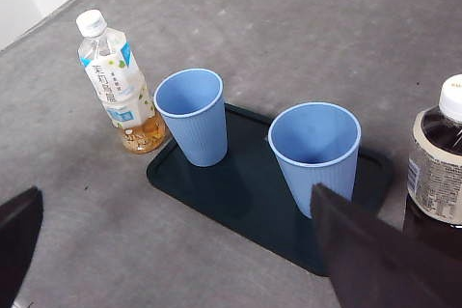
Which direction, left or right, aligns the end effector with the dark bottle at (448, 165)? Return JSON.
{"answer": "right"}
Project the fingertip-to-dark bottle at (448, 165) vector onto the approach axis: how long is it in inches? Return JSON.
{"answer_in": 5.9}
